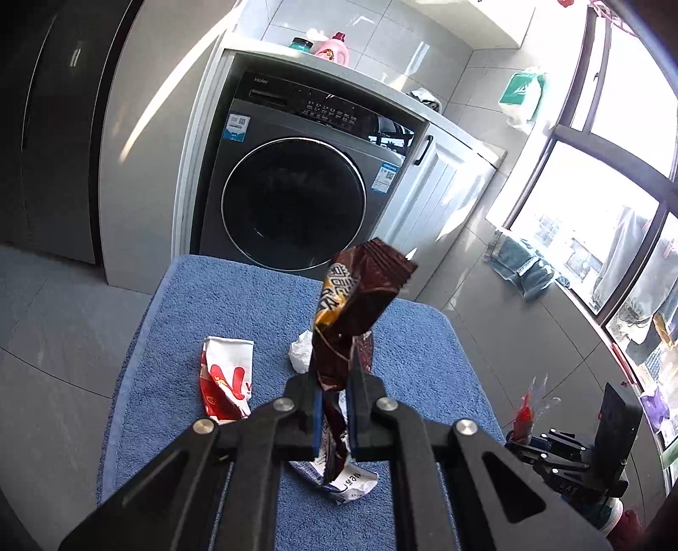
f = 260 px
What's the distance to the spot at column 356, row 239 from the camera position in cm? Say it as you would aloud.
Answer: ninety-six centimetres
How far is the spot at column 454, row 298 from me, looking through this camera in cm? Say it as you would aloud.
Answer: one hundred six centimetres
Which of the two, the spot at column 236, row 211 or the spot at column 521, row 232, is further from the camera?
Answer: the spot at column 521, row 232
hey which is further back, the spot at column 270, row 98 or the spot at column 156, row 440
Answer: the spot at column 270, row 98
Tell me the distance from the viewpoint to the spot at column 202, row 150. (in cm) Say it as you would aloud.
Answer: sixty-seven centimetres
